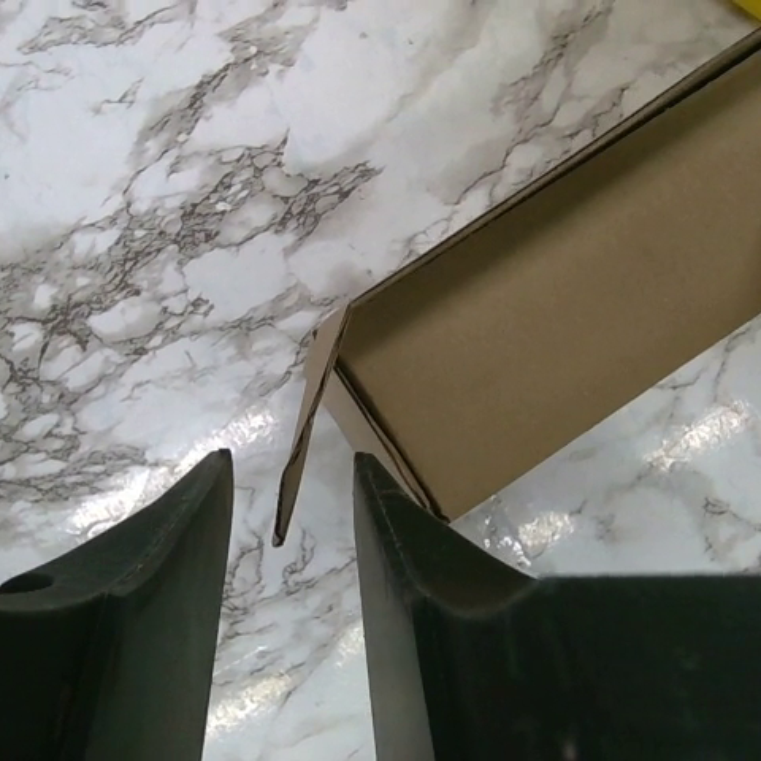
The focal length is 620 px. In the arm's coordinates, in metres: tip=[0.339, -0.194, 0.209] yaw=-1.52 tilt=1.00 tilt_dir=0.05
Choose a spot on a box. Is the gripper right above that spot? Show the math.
Box: at (568, 303)
Going straight down, the gripper lands at: (306, 467)
Error right in the image ≈ 0.071 m
Error up in the image ≈ 0.042 m
Image right, in the arm's axes = (cos(yaw), sin(yaw)) = (cos(-1.52), sin(-1.52)) = (0.051, -0.999)
Image up, in the arm's axes = (-sin(yaw), cos(yaw)) = (0.999, 0.051)
Move = error right * image right + error up * image up = 0.071 * (0.051, -0.999) + 0.042 * (0.999, 0.051) = (0.046, -0.069) m
New position = tip + move = (0.339, -0.194) + (0.046, -0.069) = (0.385, -0.263) m
Distance to move = sqrt(0.046^2 + (-0.069)^2) = 0.083 m
Lined up (within 0.02 m)? 0.083 >= 0.02, so no
